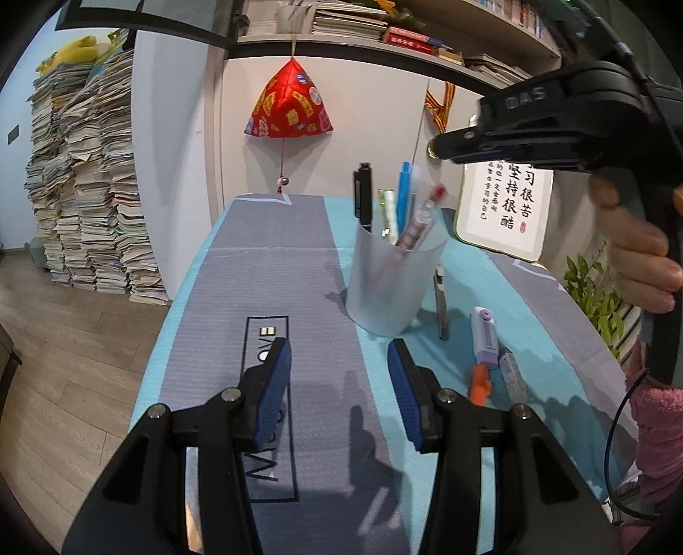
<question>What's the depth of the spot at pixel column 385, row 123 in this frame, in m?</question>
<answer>0.577 m.</answer>
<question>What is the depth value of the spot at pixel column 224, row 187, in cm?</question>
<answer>64.1 cm.</answer>
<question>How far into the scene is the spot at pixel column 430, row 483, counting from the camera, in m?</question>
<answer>0.129 m.</answer>
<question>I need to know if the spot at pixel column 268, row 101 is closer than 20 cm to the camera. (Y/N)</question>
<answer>N.</answer>
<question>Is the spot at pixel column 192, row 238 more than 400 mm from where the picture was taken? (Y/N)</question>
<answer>Y.</answer>
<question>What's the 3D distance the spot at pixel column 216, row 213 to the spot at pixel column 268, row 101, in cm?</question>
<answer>37.0 cm.</answer>
